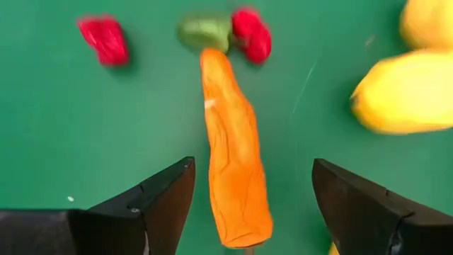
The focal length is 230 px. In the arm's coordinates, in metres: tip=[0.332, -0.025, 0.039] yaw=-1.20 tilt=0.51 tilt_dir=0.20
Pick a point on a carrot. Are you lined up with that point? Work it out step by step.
Carrot: at (233, 153)
Spot straight below the gripper: (246, 169)
Offset right in the picture ≈ -0.006 m
Offset up in the picture ≈ 0.009 m
Picture right, in the arm's axes = (cos(yaw), sin(yaw)) = (cos(-1.20), sin(-1.20)) = (0.362, -0.932)
Picture up, in the arm's axes = (-sin(yaw), cos(yaw)) = (0.932, 0.362)
Move = offset right × picture right + offset up × picture up = -0.006 × (0.362, -0.932) + 0.009 × (0.932, 0.362) = (0.006, 0.009) m
New position = tip + move = (0.332, -0.025) + (0.006, 0.009) = (0.338, -0.016) m
Distance to move = √(0.006² + 0.009²) = 0.011 m
Lined up (within 0.02 m)? 0.011 < 0.02, so yes
